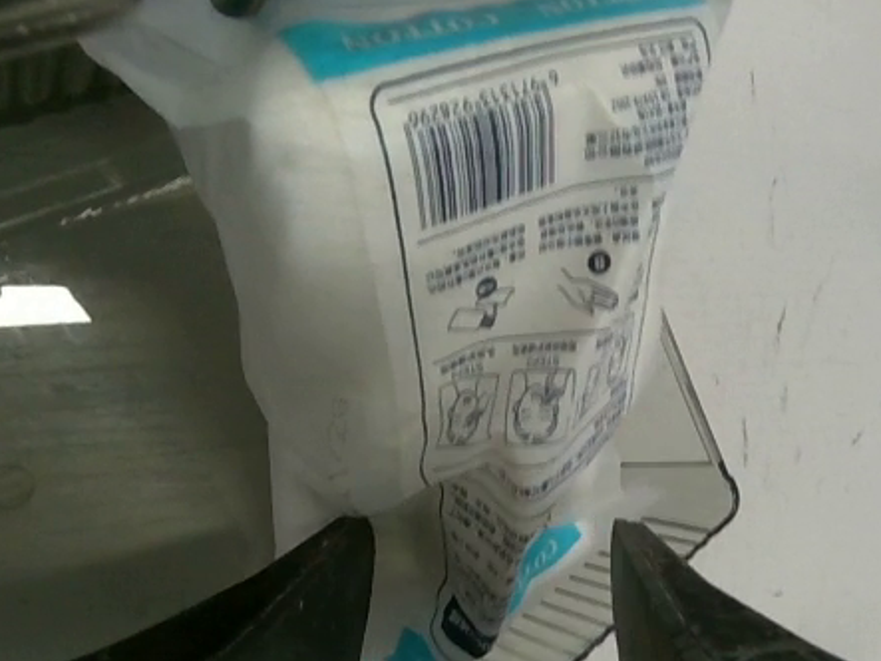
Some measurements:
**Question:** Lateral shift needed to align the end effector with the white sachet @ (492,259)? Reply in plain English.
**Answer:** Around 0.1 in right.

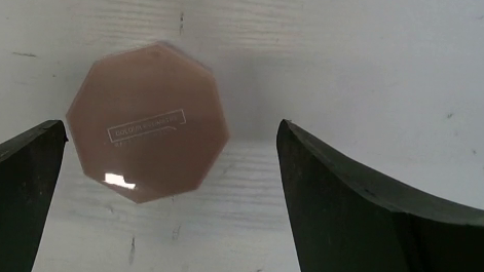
**Question:** Lateral shift needed to align the end effector with the octagonal pink compact @ (148,123)? Reply in plain English.
**Answer:** Around 0.3 in left.

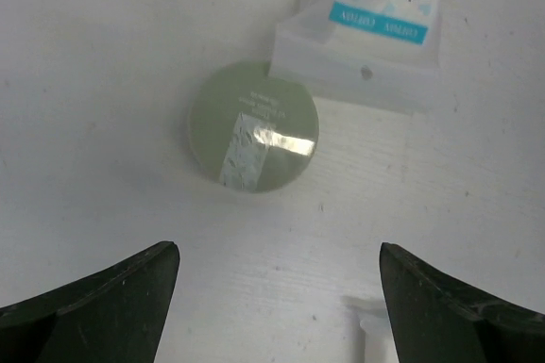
**Question:** Lateral shift needed to align the end effector with the round green compact @ (252,124)? Reply in plain English.
**Answer:** Around 0.7 in left.

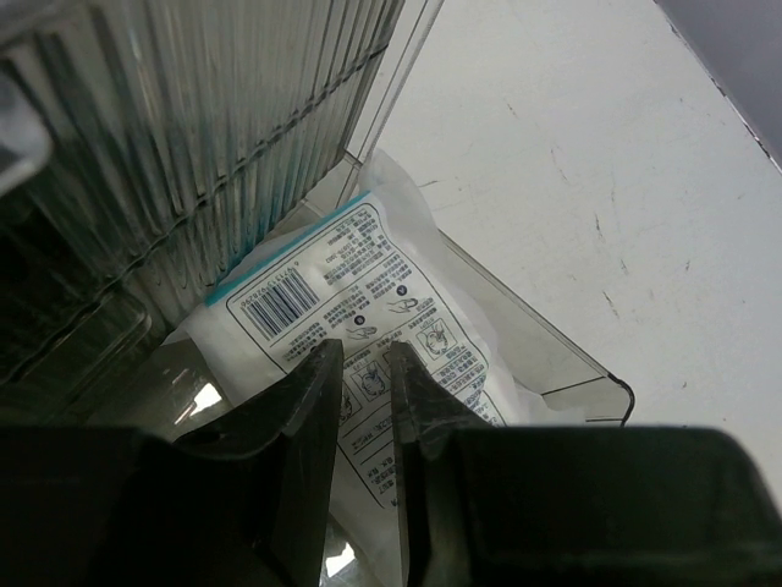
**Question:** Lateral shift needed to align the end effector with the white sachet @ (354,281)? Reply in plain English.
**Answer:** Around 0.1 in left.

